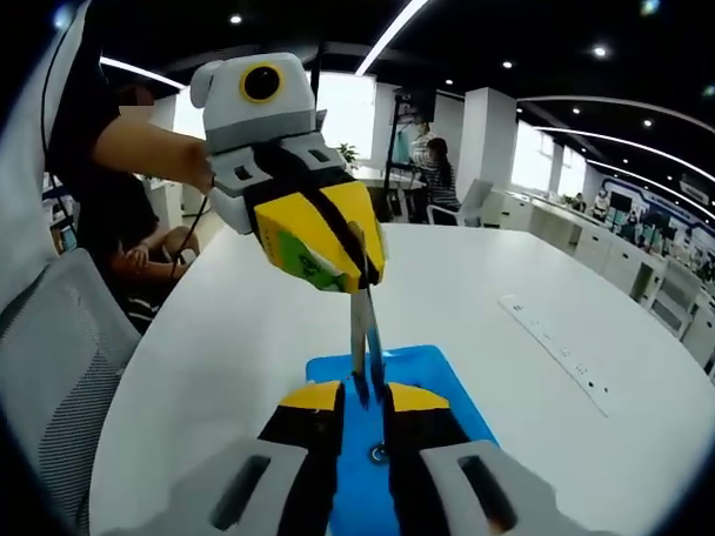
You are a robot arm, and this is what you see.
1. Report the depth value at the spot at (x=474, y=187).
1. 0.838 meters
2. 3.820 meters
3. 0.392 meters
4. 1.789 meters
4
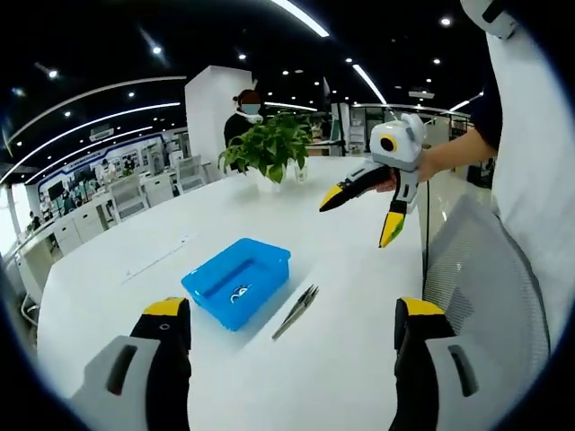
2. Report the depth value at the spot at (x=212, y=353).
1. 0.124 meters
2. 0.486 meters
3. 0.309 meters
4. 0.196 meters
4
